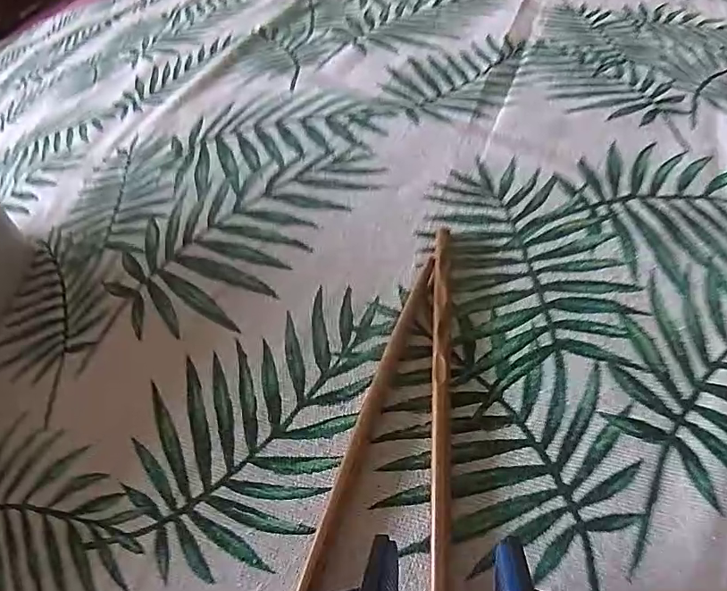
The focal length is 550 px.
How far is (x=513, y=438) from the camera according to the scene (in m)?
0.147

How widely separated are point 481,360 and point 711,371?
7.4 cm

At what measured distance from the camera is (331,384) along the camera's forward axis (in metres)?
0.170

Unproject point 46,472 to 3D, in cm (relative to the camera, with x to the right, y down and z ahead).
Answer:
(-12.0, 5.7, 17.3)

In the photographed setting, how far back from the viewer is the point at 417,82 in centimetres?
27.7

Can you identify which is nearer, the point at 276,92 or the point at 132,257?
the point at 132,257

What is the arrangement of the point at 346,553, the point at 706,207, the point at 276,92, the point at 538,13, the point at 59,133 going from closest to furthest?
the point at 346,553
the point at 706,207
the point at 276,92
the point at 538,13
the point at 59,133

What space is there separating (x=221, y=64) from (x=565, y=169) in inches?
9.62

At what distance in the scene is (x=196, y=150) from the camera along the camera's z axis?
0.277 m

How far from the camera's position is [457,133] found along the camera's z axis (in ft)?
0.790

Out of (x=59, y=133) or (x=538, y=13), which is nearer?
(x=538, y=13)

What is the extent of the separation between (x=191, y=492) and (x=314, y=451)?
42mm

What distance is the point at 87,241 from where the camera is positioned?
251mm

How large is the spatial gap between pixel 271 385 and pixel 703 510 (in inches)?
5.36

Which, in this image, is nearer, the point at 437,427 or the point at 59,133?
the point at 437,427

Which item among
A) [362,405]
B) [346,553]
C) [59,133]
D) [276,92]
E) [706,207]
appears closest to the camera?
[346,553]

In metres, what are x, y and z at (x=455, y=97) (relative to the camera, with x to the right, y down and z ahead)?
(0.042, -0.100, 0.261)

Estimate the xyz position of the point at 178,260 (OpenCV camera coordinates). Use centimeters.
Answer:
(-7.8, -1.7, 22.4)

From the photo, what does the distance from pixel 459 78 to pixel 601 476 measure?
217mm

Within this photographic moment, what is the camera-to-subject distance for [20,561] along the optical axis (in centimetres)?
15.3

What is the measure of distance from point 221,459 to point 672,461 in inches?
5.31

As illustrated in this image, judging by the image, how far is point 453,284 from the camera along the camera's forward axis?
18.6 centimetres
